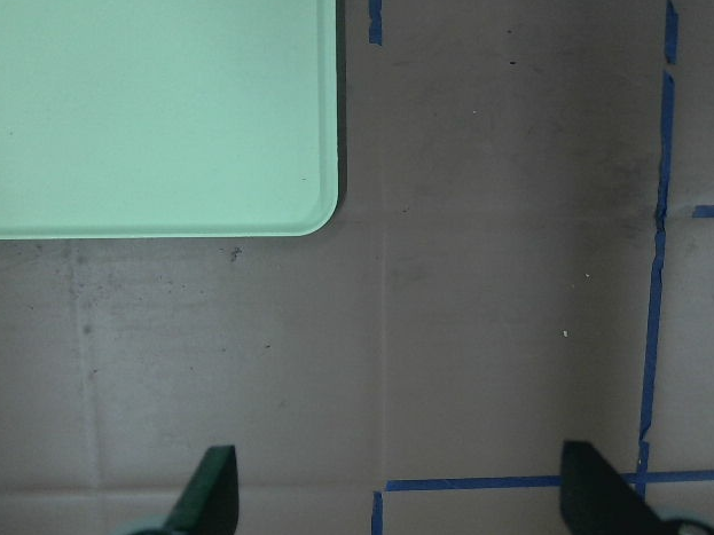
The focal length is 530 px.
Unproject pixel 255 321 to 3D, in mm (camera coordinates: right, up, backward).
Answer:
(-85, -45, -444)

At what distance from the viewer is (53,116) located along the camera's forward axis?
1.352ft

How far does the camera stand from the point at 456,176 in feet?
1.423

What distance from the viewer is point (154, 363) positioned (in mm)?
446

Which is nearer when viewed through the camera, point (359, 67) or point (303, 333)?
point (359, 67)

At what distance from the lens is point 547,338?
45.6cm

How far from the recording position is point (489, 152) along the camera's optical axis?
432 millimetres

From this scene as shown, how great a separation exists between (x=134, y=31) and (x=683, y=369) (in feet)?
1.748

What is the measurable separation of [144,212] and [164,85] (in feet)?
0.330

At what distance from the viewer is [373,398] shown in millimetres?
457

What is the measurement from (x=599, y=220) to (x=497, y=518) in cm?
27.6

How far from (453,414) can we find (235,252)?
0.758 feet

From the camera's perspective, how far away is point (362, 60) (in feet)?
1.372

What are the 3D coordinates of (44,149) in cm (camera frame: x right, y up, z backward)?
(-24.5, 9.2, -41.5)

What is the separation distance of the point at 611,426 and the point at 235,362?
0.332 metres

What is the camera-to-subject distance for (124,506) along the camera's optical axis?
46.3cm

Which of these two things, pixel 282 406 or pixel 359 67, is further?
pixel 282 406

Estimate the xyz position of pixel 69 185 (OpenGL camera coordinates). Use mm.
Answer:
(-227, 65, -420)

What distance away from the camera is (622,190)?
44.1cm

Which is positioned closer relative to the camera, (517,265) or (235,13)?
(235,13)

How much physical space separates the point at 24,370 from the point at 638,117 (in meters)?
0.548
